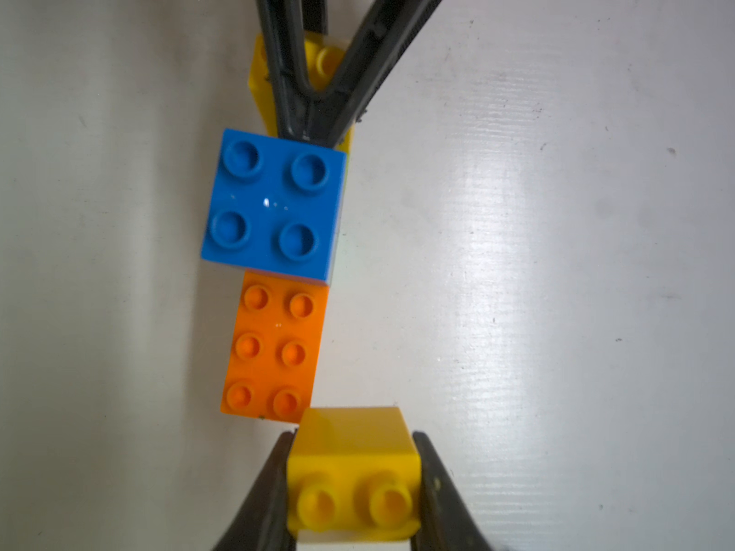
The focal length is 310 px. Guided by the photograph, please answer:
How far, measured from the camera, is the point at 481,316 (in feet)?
0.590

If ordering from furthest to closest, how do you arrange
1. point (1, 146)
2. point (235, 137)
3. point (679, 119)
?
1. point (679, 119)
2. point (1, 146)
3. point (235, 137)

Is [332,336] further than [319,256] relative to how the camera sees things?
Yes

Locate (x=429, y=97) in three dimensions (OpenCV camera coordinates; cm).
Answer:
(3.6, -9.7, 17.9)

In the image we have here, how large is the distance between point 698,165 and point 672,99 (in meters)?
0.042

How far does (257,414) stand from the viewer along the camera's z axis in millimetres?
110

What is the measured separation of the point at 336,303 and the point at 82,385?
14.0 centimetres

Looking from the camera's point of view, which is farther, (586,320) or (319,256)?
(586,320)

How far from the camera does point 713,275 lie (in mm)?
196

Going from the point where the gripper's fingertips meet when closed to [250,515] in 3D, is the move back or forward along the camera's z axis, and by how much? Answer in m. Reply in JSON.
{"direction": "back", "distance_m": 0.033}

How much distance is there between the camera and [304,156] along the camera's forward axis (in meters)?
0.086

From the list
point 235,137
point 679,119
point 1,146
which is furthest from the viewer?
point 679,119

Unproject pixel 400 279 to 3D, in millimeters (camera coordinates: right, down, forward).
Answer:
(18, 2, 175)

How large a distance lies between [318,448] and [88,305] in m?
0.160

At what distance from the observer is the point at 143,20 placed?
16.3cm

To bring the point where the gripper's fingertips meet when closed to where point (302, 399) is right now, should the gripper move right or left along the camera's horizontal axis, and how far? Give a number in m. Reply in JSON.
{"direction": "left", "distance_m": 0.020}

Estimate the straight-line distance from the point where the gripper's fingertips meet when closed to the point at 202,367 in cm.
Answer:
10.9

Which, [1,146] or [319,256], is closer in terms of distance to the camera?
[319,256]

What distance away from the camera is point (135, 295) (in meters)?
0.160

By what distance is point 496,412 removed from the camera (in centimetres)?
17.9

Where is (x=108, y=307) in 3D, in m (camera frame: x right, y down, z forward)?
(-0.139, 0.016, 0.158)

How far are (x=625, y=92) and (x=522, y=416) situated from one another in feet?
0.633

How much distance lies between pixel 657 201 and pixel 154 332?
30.0 cm

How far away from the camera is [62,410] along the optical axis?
0.154m

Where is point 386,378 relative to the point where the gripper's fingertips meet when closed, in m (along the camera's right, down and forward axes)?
(0.014, 0.004, 0.078)

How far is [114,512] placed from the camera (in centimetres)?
15.6

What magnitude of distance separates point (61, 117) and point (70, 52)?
3.4cm
